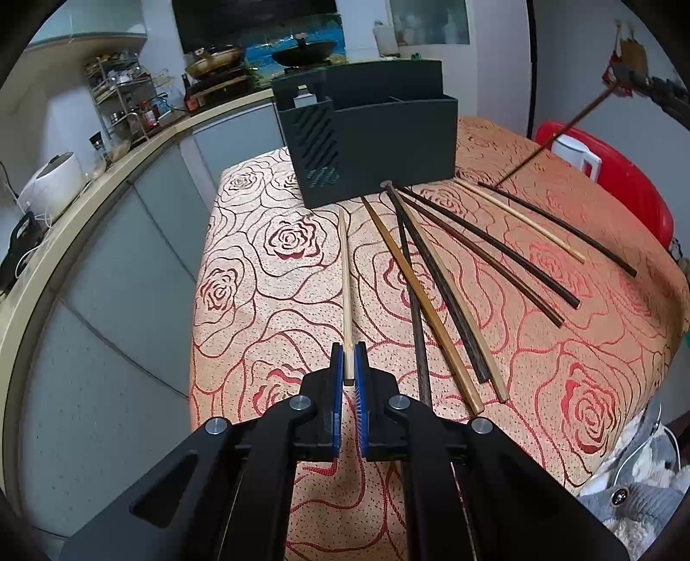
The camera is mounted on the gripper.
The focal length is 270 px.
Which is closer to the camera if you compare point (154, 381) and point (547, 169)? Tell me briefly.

I'd say point (547, 169).

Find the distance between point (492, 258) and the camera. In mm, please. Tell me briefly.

215 mm.

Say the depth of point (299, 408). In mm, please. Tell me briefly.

It's about 72 mm away.

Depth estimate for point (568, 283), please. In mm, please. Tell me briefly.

About 187 mm.

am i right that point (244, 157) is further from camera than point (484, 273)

Yes.

